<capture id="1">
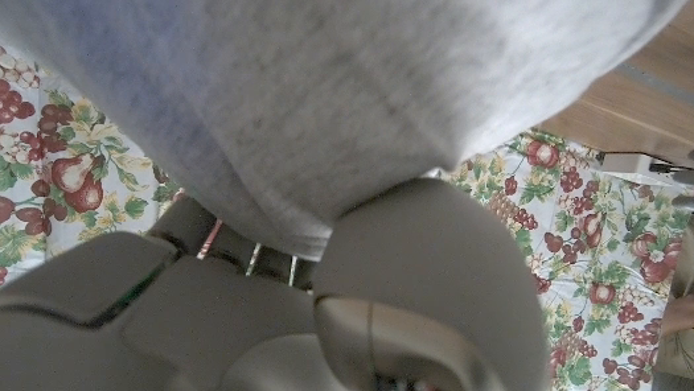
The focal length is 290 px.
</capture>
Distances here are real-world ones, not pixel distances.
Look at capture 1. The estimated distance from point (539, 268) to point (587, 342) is 27.2 centimeters.
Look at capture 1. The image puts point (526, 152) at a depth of 73.6 centimeters.
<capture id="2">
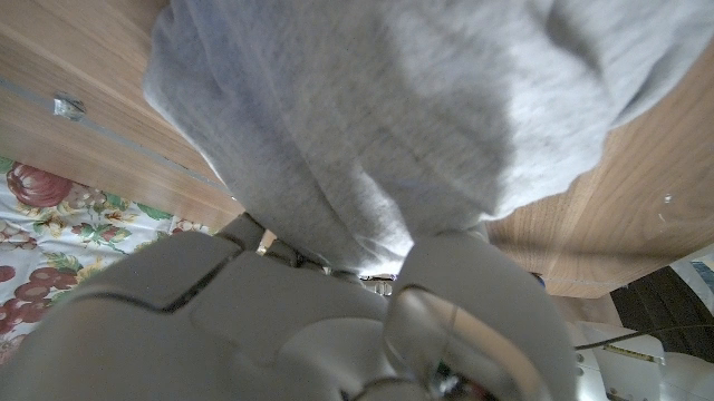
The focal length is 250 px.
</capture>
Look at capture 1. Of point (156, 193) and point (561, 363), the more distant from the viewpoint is point (561, 363).
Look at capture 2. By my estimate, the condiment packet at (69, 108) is 19.1 centimeters from the camera.
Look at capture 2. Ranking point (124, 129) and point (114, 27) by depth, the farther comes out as point (124, 129).
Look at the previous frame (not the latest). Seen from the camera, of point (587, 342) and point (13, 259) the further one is point (587, 342).
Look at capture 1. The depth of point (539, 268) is 78.8 centimeters.
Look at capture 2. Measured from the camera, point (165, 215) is 48.2 centimeters away.
